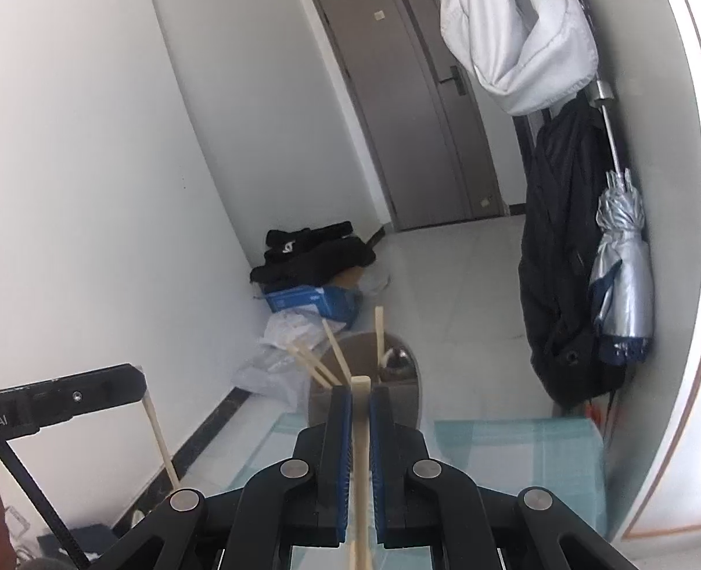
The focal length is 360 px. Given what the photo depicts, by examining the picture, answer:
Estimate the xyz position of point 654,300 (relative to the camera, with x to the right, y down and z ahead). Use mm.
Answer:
(353, 12, 306)

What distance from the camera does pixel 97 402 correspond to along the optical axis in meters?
0.134

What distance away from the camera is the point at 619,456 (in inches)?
16.79

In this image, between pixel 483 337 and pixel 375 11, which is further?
pixel 375 11

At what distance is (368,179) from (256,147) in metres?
1.139

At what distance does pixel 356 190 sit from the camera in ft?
8.020

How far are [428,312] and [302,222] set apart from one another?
84.1 cm

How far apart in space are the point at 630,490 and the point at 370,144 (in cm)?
254.6

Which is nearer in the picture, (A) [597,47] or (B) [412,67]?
(A) [597,47]

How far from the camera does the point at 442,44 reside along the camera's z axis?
1.914m

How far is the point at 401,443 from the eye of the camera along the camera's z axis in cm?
8.6

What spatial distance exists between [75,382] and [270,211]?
1626 millimetres

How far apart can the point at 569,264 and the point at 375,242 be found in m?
2.246

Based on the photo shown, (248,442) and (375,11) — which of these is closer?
(248,442)

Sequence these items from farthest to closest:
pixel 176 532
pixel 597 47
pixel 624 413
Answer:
1. pixel 624 413
2. pixel 597 47
3. pixel 176 532

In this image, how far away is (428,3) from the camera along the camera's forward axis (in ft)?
5.866

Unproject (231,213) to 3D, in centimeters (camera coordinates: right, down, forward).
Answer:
(-51.0, -30.9, 146.0)

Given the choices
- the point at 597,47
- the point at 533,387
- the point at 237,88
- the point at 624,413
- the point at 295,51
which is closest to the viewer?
the point at 597,47

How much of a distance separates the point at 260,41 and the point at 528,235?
1.972 m

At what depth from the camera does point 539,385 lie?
0.914m

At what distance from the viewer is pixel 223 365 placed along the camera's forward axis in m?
1.308

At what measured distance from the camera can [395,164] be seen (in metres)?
2.511

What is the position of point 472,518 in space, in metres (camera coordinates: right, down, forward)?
(0.024, 0.046, 0.058)
